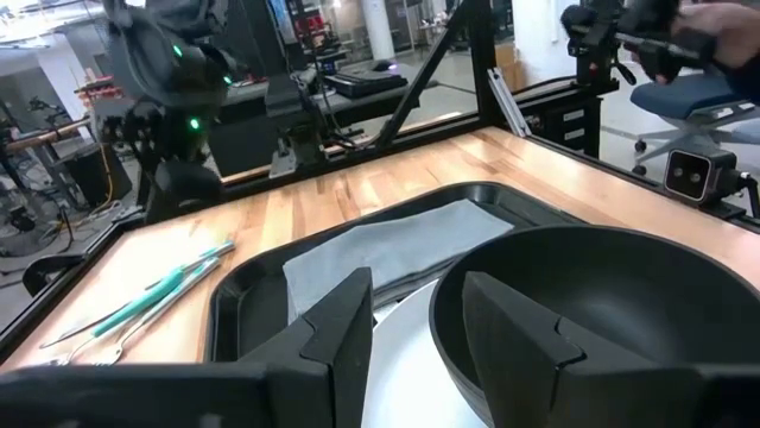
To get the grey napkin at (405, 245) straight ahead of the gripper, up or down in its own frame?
For pointing at the grey napkin at (405, 245), the required vertical shift in the end effector's frame is down.
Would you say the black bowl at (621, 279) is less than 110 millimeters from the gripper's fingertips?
No.
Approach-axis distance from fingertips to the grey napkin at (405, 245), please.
Ignoring sideways offset, the grey napkin at (405, 245) is ahead of the fingertips along the tool axis by 27.4 centimeters.
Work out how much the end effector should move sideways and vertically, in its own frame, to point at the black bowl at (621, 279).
The in-plane displacement from the gripper axis to the black bowl at (621, 279) amounts to 13.8 centimeters to the right and 6.2 centimeters down.
